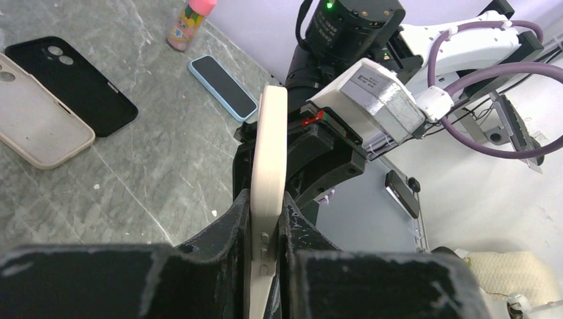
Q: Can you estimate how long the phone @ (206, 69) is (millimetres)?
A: 152
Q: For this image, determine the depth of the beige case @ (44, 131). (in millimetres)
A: 333
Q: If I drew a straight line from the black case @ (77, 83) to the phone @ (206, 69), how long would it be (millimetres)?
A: 233
